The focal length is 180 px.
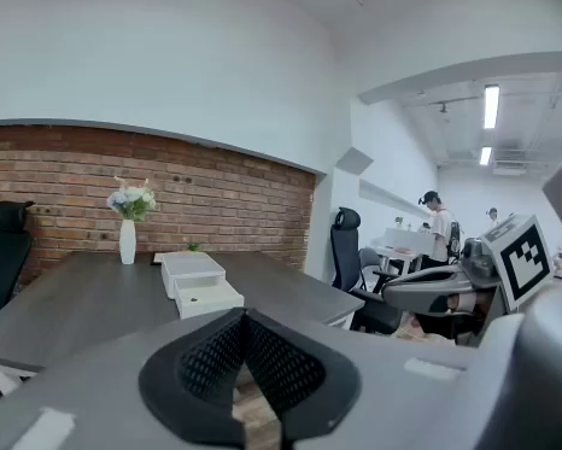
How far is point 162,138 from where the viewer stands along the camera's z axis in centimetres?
81.1

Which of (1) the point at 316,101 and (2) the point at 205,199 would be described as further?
(1) the point at 316,101

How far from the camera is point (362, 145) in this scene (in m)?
1.412

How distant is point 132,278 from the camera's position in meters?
0.531

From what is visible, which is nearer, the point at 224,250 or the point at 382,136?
the point at 224,250

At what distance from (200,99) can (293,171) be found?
861 millimetres

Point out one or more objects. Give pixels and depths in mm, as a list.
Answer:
- box (192, 281): 545 mm

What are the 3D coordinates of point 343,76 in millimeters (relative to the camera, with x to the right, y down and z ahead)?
(641, -1367, 1438)

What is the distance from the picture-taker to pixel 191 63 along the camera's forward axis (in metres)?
0.721

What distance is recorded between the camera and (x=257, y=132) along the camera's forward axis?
1.041 meters

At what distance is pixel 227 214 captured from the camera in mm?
1130

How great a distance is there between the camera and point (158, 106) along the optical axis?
0.670 meters

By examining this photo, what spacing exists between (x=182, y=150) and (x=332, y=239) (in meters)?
1.130

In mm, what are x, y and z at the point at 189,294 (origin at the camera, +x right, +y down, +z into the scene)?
(-284, 229, 511)

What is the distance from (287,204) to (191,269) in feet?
3.300

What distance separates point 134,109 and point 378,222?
2.762 meters

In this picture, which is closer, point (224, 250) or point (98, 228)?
point (98, 228)

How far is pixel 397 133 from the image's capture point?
8.074 ft
